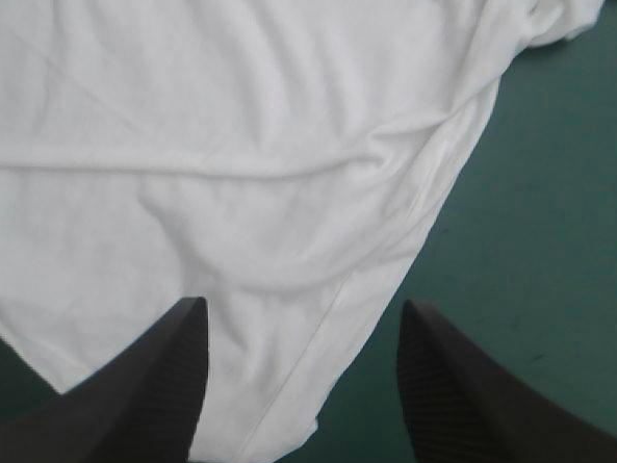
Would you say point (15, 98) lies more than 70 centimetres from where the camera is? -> nope
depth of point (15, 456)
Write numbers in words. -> six centimetres
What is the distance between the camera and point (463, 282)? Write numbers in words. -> thirty-two centimetres
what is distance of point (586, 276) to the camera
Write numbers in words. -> thirty-two centimetres
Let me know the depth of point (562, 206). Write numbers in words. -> thirty-two centimetres
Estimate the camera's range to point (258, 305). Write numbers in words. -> thirty-two centimetres
